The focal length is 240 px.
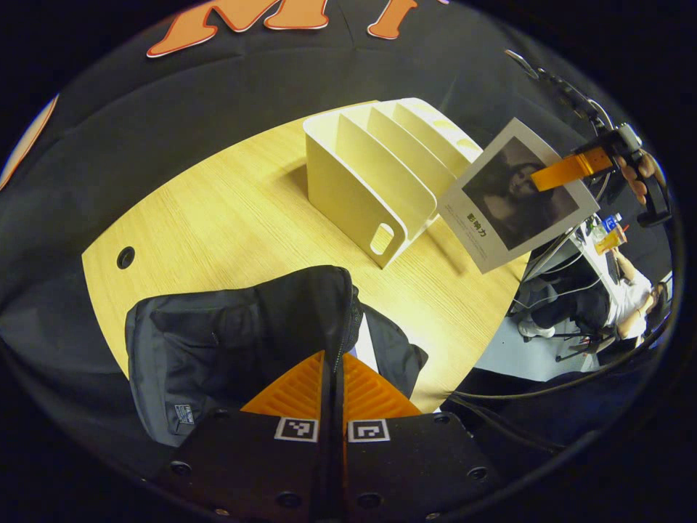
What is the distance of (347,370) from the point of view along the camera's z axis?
11.5cm

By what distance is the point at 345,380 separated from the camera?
0.343ft

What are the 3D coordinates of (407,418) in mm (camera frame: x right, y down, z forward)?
(24, 66, 66)

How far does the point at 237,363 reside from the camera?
25.1cm

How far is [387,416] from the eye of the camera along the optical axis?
0.075 metres

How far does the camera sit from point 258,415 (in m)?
0.063

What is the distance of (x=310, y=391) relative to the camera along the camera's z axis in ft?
0.302

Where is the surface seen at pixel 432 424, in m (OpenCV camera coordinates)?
(0.033, 0.067, 0.061)

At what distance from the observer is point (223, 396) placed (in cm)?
22.8

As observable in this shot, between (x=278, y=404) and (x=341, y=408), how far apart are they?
2.7 centimetres

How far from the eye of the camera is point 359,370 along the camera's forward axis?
0.115 m

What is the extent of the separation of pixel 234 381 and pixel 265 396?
223mm

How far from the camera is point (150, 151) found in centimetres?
28.7

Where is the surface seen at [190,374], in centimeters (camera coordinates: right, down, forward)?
(-21.5, 17.8, 22.9)
